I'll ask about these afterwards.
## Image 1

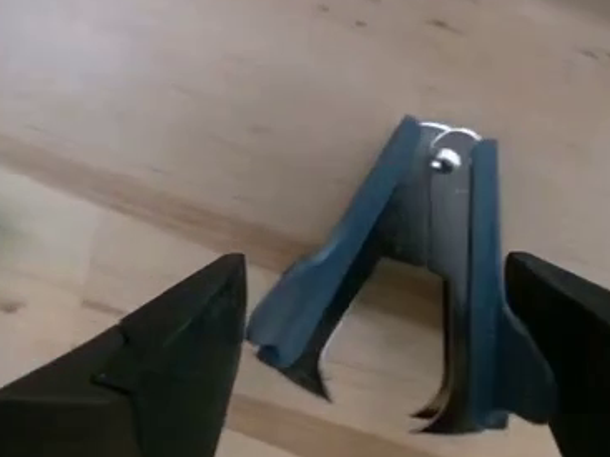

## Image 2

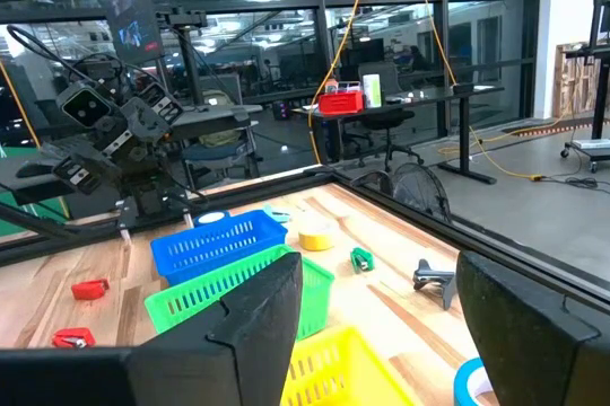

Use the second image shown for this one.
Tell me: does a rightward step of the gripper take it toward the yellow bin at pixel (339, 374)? No.
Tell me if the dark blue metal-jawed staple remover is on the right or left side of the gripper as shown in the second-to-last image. right
